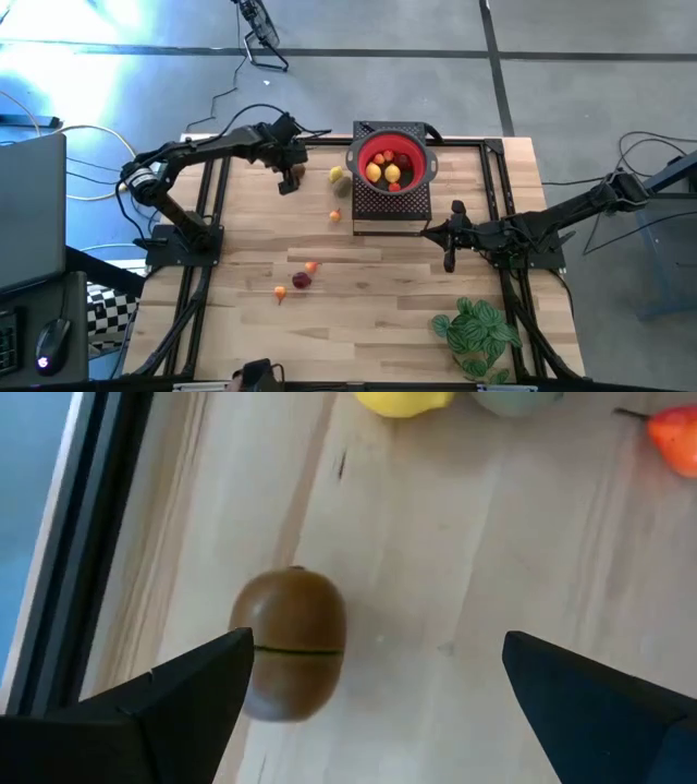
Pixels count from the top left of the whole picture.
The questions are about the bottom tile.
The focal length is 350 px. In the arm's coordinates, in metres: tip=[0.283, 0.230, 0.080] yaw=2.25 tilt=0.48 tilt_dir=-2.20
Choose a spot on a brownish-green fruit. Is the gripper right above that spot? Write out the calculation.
Brownish-green fruit: at (290, 645)
Where the gripper would land: (390, 644)
Error right in the image ≈ -0.036 m
Error up in the image ≈ 0.002 m
Image right, in the arm's axes = (cos(yaw), sin(yaw)) = (cos(2.25), sin(2.25)) = (-0.628, 0.778)
Image up, in the arm's axes = (-sin(yaw), cos(yaw)) = (-0.778, -0.628)
Move = error right × image right + error up × image up = -0.036 × (-0.628, 0.778) + 0.002 × (-0.778, -0.628) = (0.021, -0.029) m
Goal = tip + move = (0.283, 0.230) + (0.021, -0.029) = (0.304, 0.201) m
Distance to move = √(0.021² + (-0.029)²) = 0.036 m
Lined up (within 0.02 m)? 0.036 ≥ 0.02, so no
